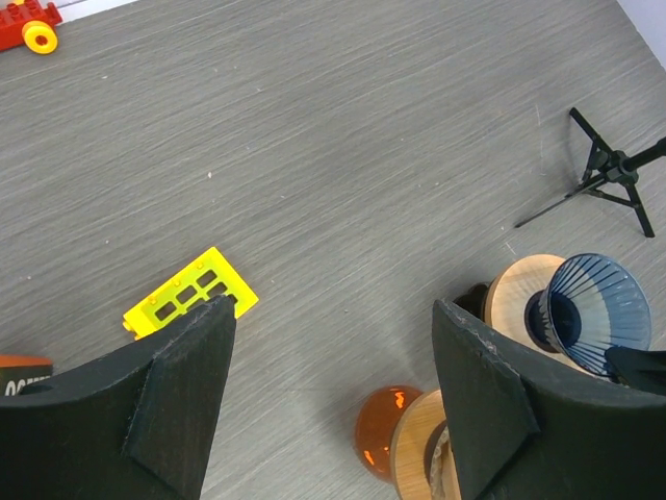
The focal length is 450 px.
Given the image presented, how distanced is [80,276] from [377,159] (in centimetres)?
31.8

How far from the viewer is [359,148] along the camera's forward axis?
498 millimetres

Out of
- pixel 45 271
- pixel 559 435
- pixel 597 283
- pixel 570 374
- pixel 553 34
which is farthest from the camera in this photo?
pixel 553 34

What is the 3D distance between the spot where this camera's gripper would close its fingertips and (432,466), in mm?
152

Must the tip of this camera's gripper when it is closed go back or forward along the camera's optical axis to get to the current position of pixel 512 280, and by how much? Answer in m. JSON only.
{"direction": "forward", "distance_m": 0.243}

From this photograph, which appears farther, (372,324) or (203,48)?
(203,48)

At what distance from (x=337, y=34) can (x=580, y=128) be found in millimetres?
330

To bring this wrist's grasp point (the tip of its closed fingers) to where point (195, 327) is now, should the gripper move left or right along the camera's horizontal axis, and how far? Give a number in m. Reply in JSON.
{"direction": "left", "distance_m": 0.034}

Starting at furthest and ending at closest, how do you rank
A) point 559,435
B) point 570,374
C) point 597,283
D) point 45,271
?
point 45,271
point 597,283
point 570,374
point 559,435

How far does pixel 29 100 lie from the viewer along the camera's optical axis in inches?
17.10

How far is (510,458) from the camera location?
81 millimetres

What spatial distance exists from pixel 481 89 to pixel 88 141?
446 mm

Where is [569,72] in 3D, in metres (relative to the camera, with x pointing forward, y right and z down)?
(0.590, 0.315, -0.236)

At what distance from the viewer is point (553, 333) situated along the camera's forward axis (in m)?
0.34

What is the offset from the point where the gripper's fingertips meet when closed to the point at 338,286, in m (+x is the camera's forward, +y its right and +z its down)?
(0.307, 0.006, 0.019)

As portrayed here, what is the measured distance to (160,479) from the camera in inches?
3.51

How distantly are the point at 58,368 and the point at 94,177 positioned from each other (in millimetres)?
177

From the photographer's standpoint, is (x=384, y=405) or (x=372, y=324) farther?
(x=372, y=324)

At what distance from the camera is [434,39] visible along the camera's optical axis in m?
0.56

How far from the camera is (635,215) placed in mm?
558

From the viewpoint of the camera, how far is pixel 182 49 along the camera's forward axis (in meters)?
0.48

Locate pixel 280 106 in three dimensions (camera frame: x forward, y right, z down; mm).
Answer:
(489, -57, -155)

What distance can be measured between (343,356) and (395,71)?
1.099ft

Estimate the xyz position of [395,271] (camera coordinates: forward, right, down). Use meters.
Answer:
(0.473, 0.067, 0.023)

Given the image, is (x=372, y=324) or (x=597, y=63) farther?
(x=597, y=63)

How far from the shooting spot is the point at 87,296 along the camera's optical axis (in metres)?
0.41

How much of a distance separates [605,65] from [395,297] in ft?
1.48
